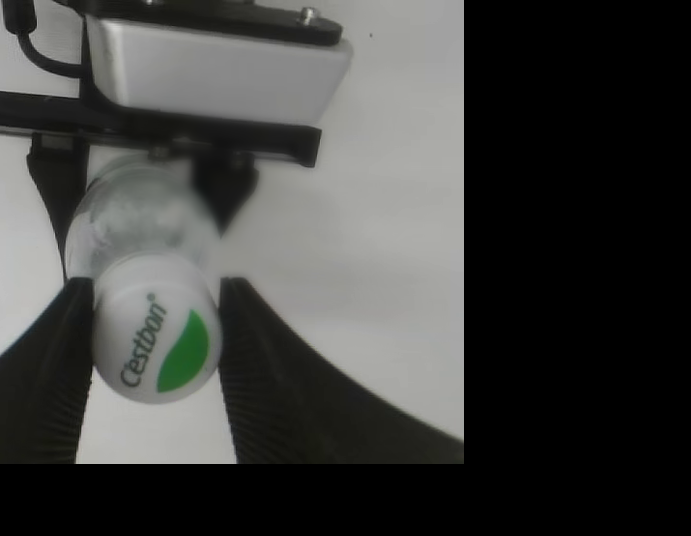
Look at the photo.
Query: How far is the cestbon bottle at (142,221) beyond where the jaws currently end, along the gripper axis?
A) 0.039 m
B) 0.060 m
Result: A)
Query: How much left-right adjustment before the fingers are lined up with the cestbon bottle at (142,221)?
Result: Left: 0.004 m.
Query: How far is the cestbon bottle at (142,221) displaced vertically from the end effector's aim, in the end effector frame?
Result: Up: 0.007 m.
